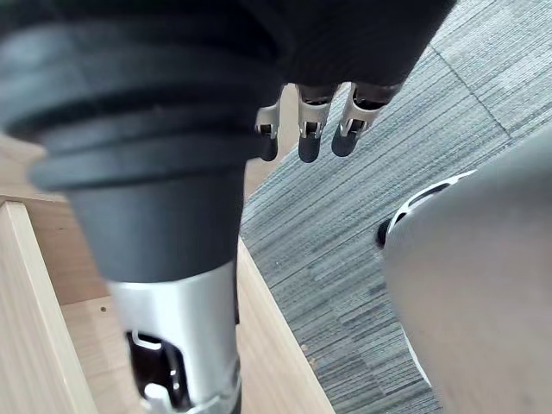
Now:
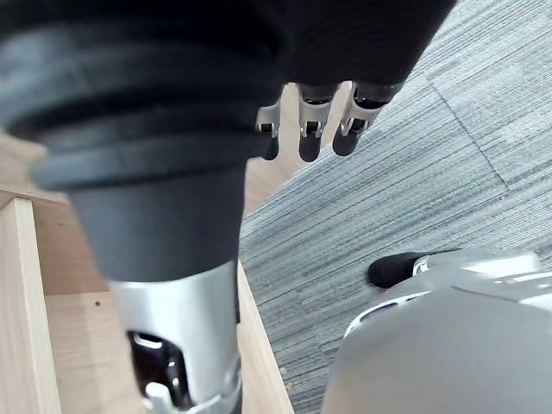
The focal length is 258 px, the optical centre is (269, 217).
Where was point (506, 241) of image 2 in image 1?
hidden
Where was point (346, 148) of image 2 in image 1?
on the gripper
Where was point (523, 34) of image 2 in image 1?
out of view
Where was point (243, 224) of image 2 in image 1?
[244, 209]
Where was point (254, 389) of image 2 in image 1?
[279, 369]
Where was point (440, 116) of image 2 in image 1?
[435, 69]
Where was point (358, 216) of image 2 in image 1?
[362, 184]
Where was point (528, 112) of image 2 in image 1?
[522, 56]
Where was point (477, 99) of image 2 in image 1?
[470, 48]
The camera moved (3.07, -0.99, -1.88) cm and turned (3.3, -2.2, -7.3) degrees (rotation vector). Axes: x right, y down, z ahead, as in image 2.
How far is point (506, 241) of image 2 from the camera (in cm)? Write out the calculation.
Match in image 1: hidden, so can't triangulate
Depth ≈ 46.9 cm
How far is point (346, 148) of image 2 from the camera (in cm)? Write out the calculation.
Match in image 1: it moves with the camera, so can't triangulate
Depth ≈ 16.7 cm
